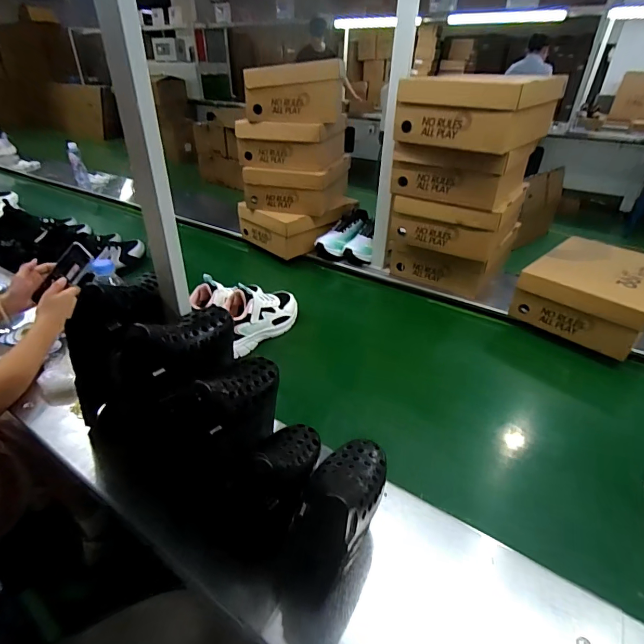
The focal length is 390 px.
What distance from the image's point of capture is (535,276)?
83.6cm

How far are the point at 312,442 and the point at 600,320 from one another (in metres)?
0.647

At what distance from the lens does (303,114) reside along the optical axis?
3.342 ft

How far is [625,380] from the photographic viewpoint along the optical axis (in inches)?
29.99

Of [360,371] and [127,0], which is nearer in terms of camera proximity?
[127,0]

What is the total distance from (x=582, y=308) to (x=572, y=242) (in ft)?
0.862

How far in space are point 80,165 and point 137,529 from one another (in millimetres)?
1823

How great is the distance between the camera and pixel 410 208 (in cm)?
91.6

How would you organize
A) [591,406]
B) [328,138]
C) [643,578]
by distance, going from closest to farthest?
[643,578] → [591,406] → [328,138]

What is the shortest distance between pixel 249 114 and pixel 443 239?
1.961 ft

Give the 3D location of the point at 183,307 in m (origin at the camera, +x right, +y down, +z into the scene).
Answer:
(-0.191, -0.020, 0.545)

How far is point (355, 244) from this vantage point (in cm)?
113.7

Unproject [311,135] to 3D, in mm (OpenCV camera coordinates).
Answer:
(-27, -489, 1033)

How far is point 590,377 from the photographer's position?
762 mm

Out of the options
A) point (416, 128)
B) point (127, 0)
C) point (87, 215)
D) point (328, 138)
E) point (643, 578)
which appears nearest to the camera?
point (127, 0)

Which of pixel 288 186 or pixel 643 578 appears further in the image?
pixel 288 186

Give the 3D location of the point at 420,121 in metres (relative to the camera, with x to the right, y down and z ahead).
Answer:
(0.198, -0.403, 0.791)

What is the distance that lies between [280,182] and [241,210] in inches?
7.02

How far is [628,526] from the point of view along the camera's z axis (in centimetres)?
52.6

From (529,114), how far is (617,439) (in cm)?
58.7

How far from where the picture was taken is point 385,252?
1.089m

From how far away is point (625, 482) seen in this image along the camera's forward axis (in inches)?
23.00

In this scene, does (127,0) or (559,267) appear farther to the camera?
(559,267)
